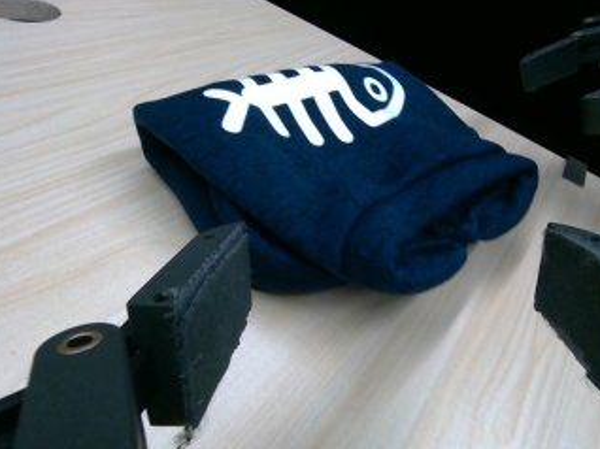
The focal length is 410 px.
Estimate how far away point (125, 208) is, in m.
0.210
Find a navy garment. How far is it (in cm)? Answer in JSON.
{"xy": [323, 151], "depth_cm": 22.8}
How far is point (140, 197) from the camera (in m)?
0.218
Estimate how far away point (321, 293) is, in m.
0.205
